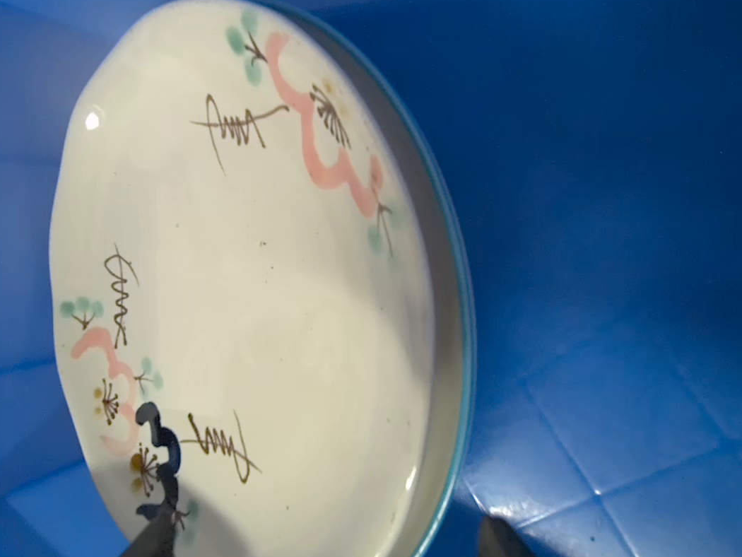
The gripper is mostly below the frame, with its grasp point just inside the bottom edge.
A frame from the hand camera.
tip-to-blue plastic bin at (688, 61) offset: Right 8.9 centimeters, up 7.9 centimeters, forward 6.2 centimeters
